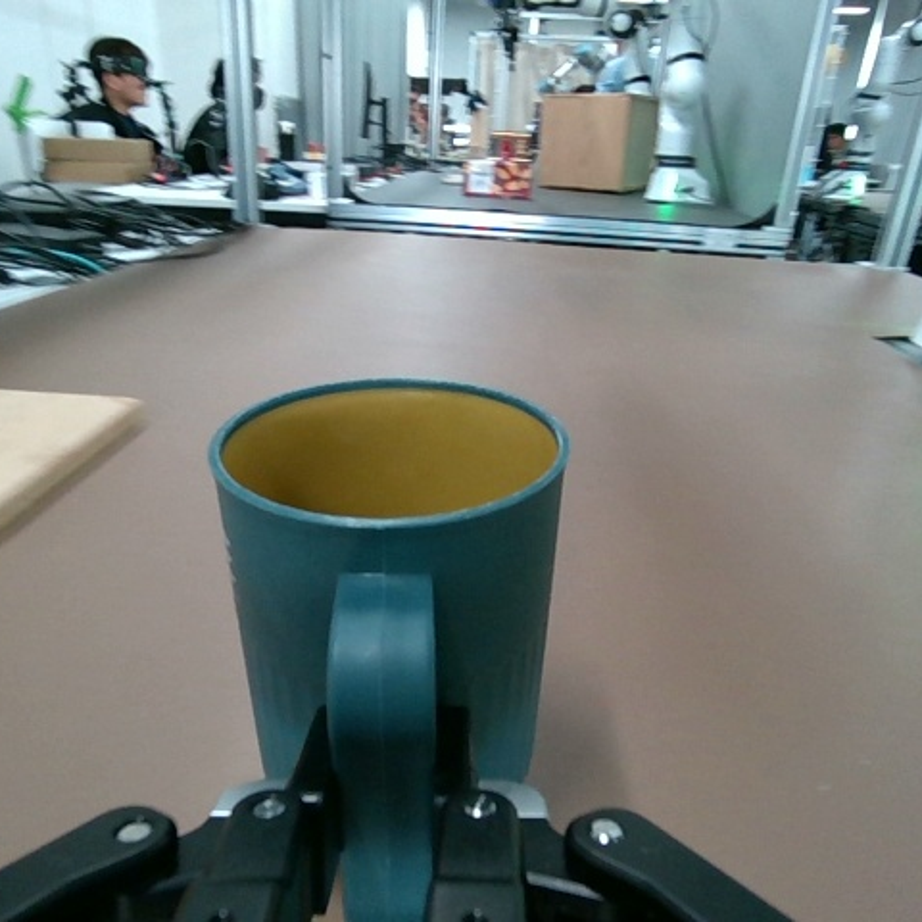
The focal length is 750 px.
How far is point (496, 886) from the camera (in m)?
0.091
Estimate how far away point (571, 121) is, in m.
2.703
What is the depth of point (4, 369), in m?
0.571
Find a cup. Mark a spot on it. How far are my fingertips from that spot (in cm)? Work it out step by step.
Where the fingertips would meet: pixel (391, 750), depth ≈ 16.4 cm
Cup: pixel (352, 527), depth ≈ 13.9 cm
Forward = object depth - fingertip depth = 13.9 - 16.4 = -2.5 cm
Right of the fingertips ≈ -0.6 cm
Down from the fingertips ≈ -5.1 cm
Straight-line distance = √(forward² + right² + down²) = √((-2.5)² + (-0.6)² + (-5.1)²) = 5.7 cm
